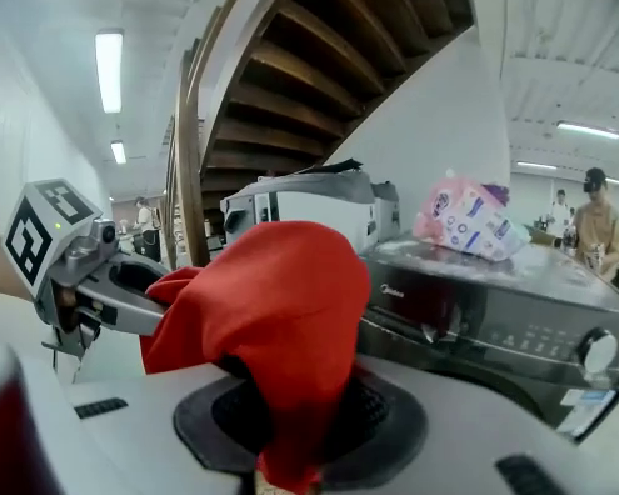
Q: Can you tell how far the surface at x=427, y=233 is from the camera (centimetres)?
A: Around 45.7 centimetres.
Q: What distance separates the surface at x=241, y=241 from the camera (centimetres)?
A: Around 10.1 centimetres.
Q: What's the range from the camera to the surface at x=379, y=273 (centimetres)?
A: Around 35.0 centimetres.
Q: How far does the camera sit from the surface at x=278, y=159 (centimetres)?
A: Around 176.8 centimetres.
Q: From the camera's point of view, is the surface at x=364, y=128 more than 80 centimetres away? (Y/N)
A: Y.
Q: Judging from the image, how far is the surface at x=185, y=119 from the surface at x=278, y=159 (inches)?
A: Around 35.4 inches.
